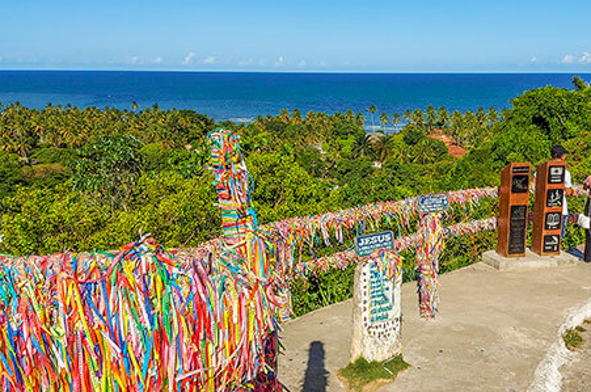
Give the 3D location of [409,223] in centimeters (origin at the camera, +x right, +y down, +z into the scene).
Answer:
(146, 35, 873)

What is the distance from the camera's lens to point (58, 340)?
10.4 feet

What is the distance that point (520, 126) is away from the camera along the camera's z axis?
210 ft

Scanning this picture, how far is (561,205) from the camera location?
9.14m

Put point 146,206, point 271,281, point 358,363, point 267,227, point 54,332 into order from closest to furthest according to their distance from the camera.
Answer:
point 54,332, point 271,281, point 358,363, point 267,227, point 146,206

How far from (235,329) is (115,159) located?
29.9 meters

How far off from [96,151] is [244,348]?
1273 inches

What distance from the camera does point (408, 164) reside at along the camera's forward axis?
7579 cm

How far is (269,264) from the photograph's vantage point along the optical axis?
3.93m

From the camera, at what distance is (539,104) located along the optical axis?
61.1m

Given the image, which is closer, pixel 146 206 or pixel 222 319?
pixel 222 319

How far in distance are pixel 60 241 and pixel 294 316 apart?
558 cm

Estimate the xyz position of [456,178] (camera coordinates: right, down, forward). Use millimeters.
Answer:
(11496, -1218, 48646)

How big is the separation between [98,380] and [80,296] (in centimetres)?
41

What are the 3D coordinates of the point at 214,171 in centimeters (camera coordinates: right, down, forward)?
(-46, -14, 402)

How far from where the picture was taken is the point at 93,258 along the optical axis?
334 centimetres

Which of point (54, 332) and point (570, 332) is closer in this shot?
point (54, 332)

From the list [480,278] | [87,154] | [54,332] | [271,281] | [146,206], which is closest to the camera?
[54,332]

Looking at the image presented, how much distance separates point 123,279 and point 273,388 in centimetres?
121

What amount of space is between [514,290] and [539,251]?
1.31 meters

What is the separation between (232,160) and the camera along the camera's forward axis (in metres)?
3.98

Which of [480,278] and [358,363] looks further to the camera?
[480,278]

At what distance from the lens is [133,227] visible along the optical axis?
12.0 metres
